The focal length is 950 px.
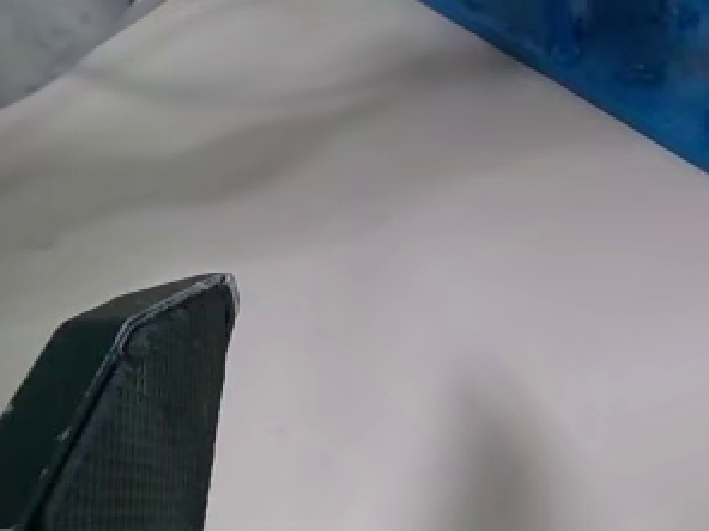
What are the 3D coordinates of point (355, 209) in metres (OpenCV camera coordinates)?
(0.001, -0.014, 0.234)

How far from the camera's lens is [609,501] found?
16.0 cm

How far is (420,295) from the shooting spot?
206 millimetres

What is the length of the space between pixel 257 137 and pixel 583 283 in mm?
104

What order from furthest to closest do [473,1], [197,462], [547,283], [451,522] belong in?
[473,1]
[547,283]
[451,522]
[197,462]

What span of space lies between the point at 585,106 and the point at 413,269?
81mm

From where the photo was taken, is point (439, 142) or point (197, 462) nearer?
point (197, 462)

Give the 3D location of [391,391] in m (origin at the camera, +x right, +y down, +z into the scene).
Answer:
(0.008, 0.025, 0.186)

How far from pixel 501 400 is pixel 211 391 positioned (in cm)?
9.3

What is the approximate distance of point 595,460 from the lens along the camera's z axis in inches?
6.55

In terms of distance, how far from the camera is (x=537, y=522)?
15.9cm

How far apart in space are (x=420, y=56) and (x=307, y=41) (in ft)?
0.124

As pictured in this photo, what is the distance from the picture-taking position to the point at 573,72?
260 mm

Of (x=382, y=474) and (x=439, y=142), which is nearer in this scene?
(x=382, y=474)

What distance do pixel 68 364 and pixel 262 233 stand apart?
0.506ft

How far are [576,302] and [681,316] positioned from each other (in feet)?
0.073

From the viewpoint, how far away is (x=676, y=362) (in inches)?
7.15

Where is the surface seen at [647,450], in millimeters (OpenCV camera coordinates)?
(53, 34, 166)

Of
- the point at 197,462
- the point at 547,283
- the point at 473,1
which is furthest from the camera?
the point at 473,1

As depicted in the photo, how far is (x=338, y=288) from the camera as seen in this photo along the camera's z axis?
211mm

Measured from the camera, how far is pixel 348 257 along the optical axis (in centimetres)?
22.0

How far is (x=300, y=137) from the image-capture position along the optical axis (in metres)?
0.261

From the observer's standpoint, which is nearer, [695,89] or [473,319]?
[473,319]
